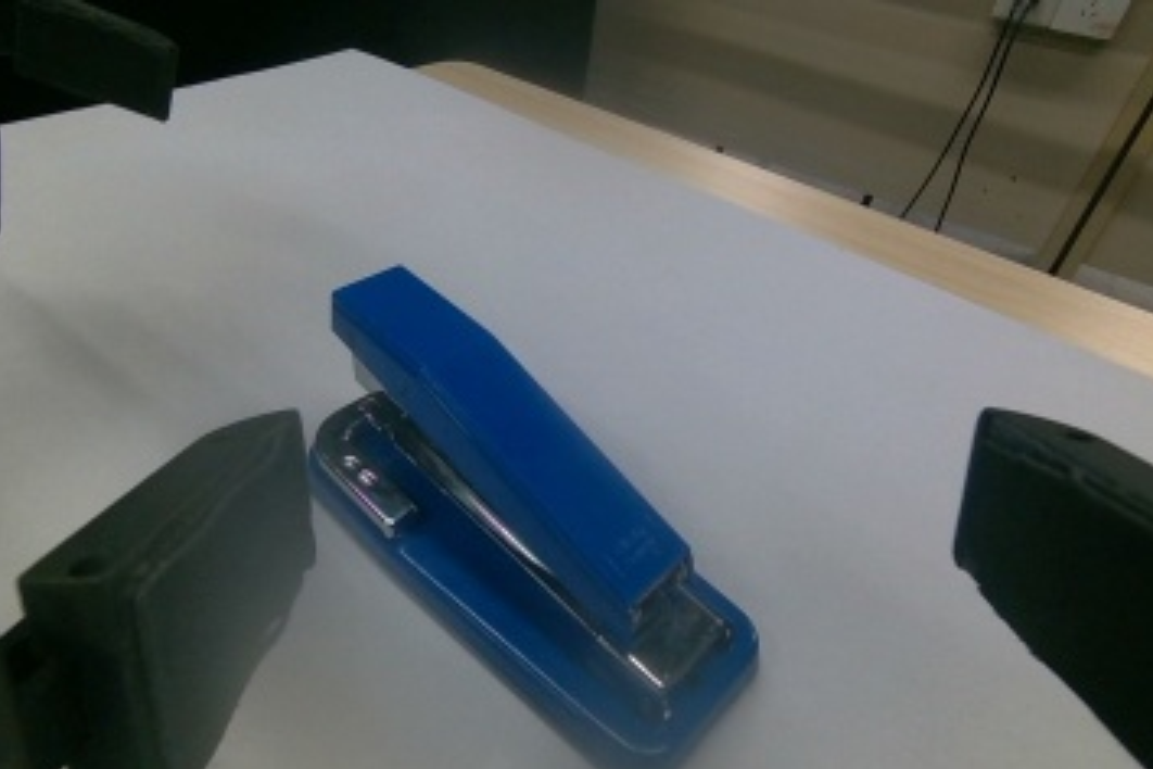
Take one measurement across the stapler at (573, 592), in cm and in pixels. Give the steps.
Real span ≈ 13.0 cm
Opposite edges: (355, 364), (706, 731)
Span in the image = √((706 - 355)² + (731 - 364)²) = 508 px
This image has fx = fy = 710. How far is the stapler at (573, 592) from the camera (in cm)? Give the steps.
Distance = focal length · real span / span in the image = 710 · 13.0 / 508 = 18.2 cm
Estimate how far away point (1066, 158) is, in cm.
117.5
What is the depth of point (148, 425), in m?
0.224
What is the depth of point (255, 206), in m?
0.337
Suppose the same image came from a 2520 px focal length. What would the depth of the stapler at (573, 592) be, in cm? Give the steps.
Distance = focal length · real span / span in the image = 2520 · 13.0 / 508 = 64.5 cm
